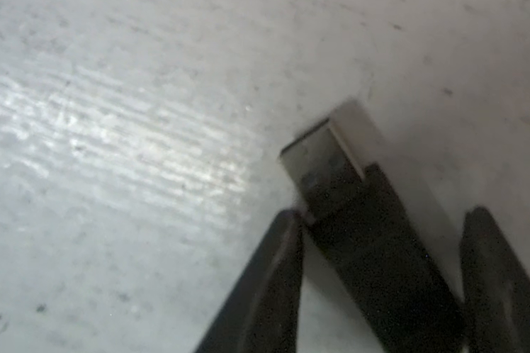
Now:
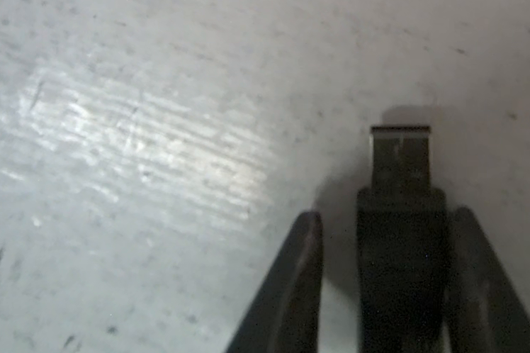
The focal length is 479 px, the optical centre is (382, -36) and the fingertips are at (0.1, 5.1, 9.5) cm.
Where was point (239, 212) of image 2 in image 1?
[174, 187]
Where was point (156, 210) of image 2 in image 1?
[88, 186]
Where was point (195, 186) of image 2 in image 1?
[129, 160]
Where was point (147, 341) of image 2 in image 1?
[77, 320]
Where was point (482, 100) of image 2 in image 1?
[418, 76]
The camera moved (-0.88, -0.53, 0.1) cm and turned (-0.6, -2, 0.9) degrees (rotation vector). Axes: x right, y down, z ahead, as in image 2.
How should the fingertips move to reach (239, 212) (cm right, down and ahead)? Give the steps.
Same point in image 1: (174, 187)
Lens distortion: small
With the camera's turn undone = (174, 187) rotated by (0.6, 2, -0.9) degrees = (198, 181)
Parallax in x = 198 − 239 = -41 px
Pixels from centre = 198 − 382 = -184 px
Depth = (focal length × move right − pixels from centre × move ahead) ÷ parallax = (479 × (-0.88) − (-184) × 0.1) ÷ (-41) = (-421.52 − (-18.4)) ÷ (-41) = -403.12 ÷ (-41) = 9.8 cm
Right of the camera ≈ -2.9 cm
Down from the camera ≈ 4.8 cm
Offset = (right, down, depth) − fingertips = (-2.9, 4.8, 9.8) − (0.1, 5.1, 9.5) = (-3.0, -0.3, 0.3) cm
Is that point where the fingertips would close? maybe
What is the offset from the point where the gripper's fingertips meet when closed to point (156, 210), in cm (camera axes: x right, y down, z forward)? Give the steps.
Same point in image 1: (88, 186)
Lens distortion: small
With the camera's turn undone = (88, 186) rotated by (0.6, 2, -0.9) degrees = (115, 180)
Parallax in x = 115 − 156 = -41 px
Pixels from centre = 115 − 382 = -267 px
Depth = (focal length × move right − pixels from centre × move ahead) ÷ parallax = (479 × (-0.88) − (-267) × 0.1) ÷ (-41) = (-421.52 − (-26.7)) ÷ (-41) = -394.82 ÷ (-41) = 9.6 cm
Right of the camera ≈ -4.6 cm
Down from the camera ≈ 4.6 cm
Offset = (right, down, depth) − fingertips = (-4.6, 4.6, 9.6) − (0.1, 5.1, 9.5) = (-4.7, -0.5, 0.1) cm
Is that point where the fingertips would close? maybe
